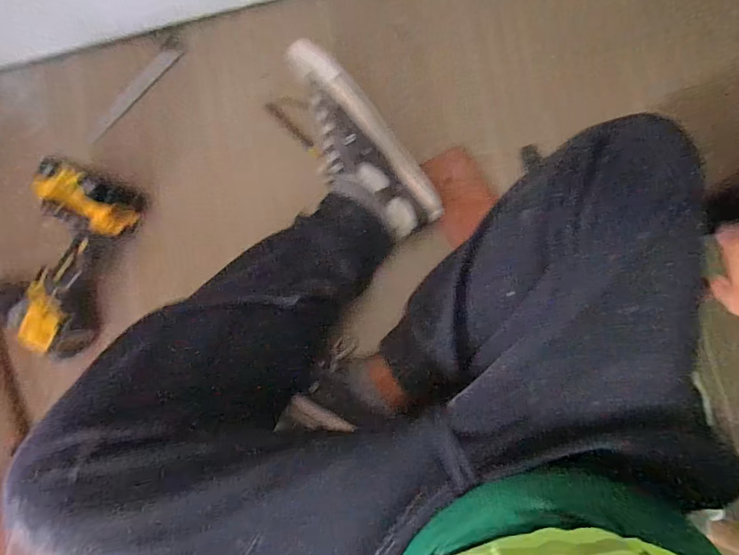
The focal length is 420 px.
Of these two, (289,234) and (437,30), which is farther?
(437,30)

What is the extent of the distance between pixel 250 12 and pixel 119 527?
2.296 ft

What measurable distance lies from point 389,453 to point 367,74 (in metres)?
0.52

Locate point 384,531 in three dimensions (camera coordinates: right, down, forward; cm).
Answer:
(1.5, 23.9, 39.6)

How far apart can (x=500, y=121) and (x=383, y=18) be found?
0.24 meters

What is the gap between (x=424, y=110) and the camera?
0.62 m

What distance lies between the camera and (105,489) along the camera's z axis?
0.35 m

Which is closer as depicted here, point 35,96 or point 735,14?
point 735,14

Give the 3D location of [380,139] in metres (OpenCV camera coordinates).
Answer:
(0.014, -0.174, 0.538)

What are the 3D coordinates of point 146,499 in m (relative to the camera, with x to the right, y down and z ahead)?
(-0.189, 0.188, 0.363)

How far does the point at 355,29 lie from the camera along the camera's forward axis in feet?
2.12

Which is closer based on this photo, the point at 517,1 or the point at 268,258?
the point at 268,258

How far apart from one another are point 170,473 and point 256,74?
1.810ft

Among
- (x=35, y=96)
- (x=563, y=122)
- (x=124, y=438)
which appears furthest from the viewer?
(x=35, y=96)

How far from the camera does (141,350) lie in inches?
15.98

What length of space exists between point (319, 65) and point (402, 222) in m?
0.22

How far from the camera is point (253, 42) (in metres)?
0.66

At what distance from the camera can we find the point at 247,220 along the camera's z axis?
637 mm

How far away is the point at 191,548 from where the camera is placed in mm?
367

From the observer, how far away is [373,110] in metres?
0.54

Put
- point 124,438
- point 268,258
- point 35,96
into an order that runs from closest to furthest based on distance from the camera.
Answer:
point 124,438
point 268,258
point 35,96

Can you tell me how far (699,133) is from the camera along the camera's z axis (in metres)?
0.58

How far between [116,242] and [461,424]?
1.736 feet
